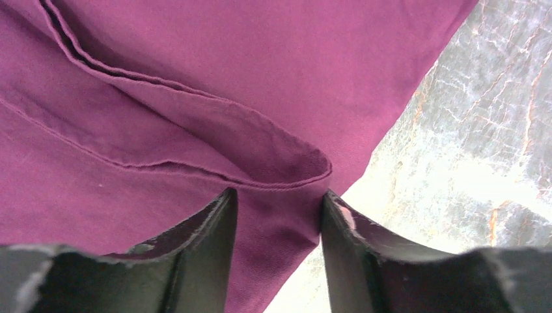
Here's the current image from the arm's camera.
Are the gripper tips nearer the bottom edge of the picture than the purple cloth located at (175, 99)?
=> yes
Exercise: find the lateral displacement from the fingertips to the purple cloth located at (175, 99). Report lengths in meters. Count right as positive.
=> -0.054
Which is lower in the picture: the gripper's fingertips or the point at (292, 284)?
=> the point at (292, 284)
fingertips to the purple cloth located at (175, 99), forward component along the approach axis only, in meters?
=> 0.039
